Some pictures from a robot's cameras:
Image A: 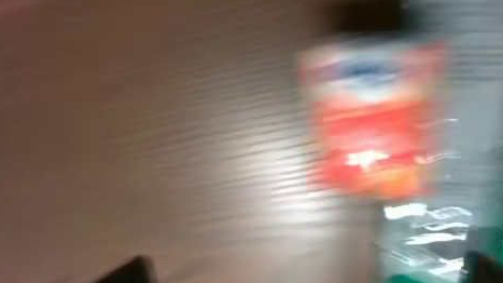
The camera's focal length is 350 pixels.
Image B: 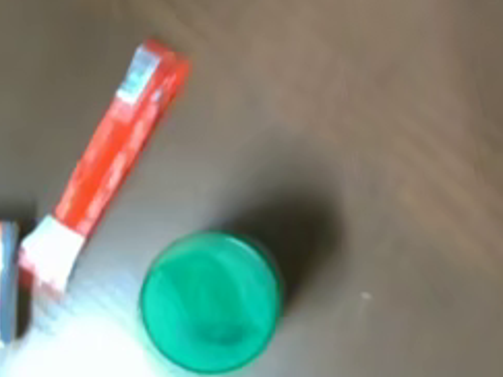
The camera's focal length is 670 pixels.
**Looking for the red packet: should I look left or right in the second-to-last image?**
right

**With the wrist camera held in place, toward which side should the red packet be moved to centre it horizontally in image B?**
right

